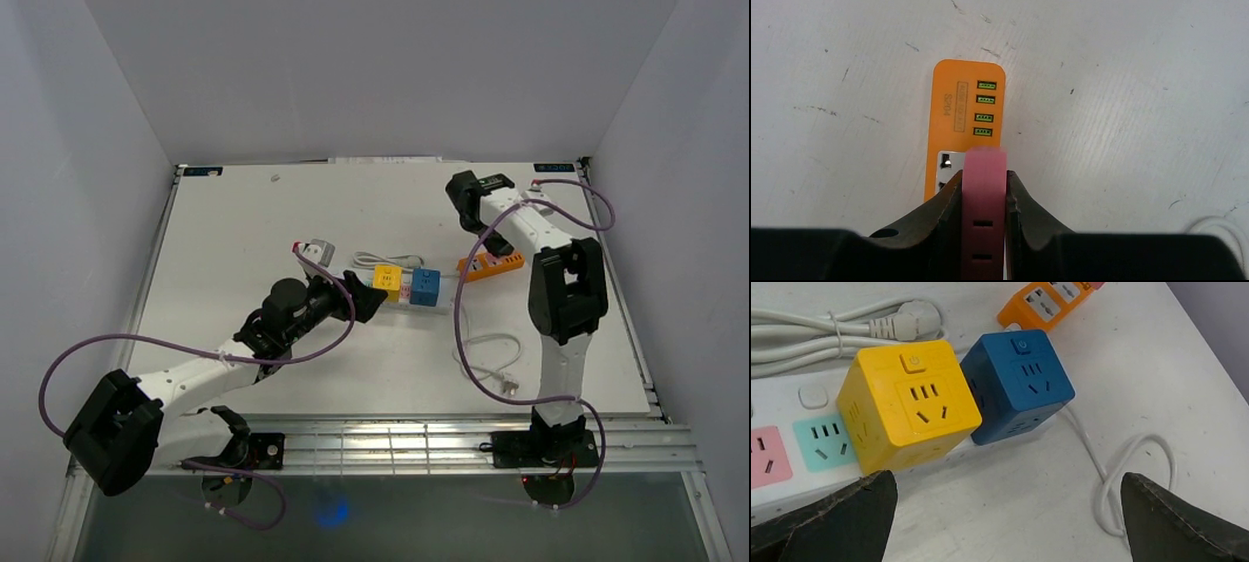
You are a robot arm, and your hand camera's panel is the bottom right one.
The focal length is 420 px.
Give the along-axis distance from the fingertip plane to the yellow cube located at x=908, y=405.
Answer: 7.3 cm
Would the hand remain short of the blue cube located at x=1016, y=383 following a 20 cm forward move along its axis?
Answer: no
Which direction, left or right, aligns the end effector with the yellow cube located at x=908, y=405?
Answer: left
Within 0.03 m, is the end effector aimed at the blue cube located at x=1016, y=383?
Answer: no
